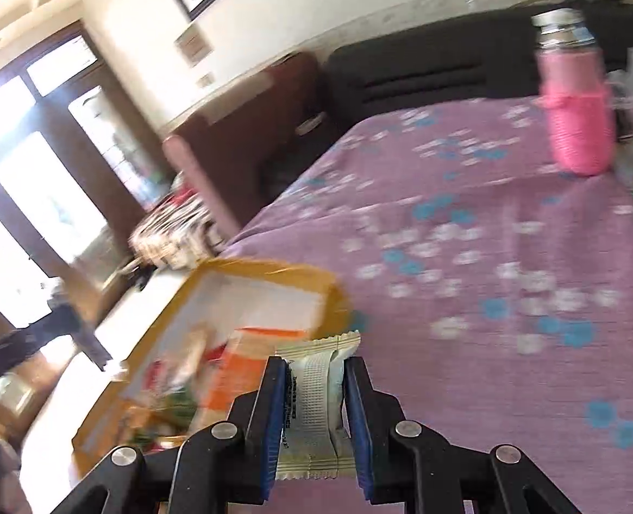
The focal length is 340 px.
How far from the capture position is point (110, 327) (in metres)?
2.43

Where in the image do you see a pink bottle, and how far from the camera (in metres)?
[575, 124], 0.251 metres

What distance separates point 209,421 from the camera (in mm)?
242

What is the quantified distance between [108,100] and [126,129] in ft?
1.25

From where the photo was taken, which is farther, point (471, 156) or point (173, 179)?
point (173, 179)

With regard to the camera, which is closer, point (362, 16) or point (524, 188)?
point (524, 188)

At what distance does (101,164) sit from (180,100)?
37.77 inches

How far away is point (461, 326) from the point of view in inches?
9.51

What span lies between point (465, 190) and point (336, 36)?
166.2cm

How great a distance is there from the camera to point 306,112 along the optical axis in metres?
1.65

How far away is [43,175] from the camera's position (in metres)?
2.19

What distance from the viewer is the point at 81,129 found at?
7.888ft

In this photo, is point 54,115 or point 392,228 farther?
point 54,115

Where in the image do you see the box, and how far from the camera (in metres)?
(330, 308), 0.275 metres

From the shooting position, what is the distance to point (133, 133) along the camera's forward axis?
9.308ft

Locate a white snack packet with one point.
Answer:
(318,396)

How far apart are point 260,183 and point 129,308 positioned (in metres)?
1.81

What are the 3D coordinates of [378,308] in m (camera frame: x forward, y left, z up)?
(0.297, -0.057, -0.046)

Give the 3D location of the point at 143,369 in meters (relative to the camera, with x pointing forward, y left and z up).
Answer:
(0.355, 0.213, -0.136)

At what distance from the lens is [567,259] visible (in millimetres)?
225
